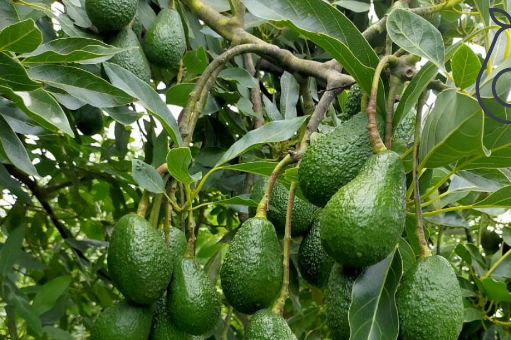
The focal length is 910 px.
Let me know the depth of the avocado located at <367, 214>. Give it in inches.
29.2 in
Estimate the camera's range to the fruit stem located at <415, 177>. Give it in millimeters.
787 mm
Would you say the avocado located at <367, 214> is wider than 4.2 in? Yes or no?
no
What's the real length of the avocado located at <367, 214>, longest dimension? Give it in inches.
4.0 in
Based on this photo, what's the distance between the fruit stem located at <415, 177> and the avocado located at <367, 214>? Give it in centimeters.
7.3 cm
